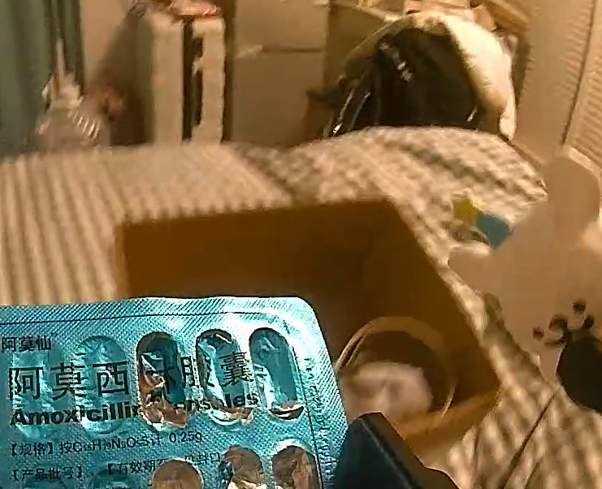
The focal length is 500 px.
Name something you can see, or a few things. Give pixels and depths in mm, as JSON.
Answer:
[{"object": "amoxicillin blister pack", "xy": [136, 455], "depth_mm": 90}]

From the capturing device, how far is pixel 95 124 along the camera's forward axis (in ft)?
4.834

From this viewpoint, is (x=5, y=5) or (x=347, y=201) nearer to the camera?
(x=347, y=201)

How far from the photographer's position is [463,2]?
93.64 inches

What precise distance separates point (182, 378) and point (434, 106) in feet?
4.313

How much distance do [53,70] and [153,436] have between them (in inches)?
85.88

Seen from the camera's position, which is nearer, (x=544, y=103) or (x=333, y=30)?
(x=333, y=30)

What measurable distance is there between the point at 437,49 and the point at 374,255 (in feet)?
3.406

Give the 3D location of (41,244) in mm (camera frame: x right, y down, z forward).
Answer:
(-245, -1, 432)

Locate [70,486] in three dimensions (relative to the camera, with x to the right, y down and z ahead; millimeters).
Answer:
(-42, 48, 82)

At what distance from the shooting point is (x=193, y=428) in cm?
9.8

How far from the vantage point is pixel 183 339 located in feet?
0.353

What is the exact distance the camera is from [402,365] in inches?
13.24

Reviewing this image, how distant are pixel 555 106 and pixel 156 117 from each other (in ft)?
6.592

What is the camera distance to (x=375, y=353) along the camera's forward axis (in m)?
0.340

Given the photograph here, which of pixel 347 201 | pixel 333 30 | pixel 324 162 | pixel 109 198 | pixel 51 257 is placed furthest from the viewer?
pixel 333 30

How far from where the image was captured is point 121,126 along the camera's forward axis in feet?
5.883

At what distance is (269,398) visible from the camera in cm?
10.9
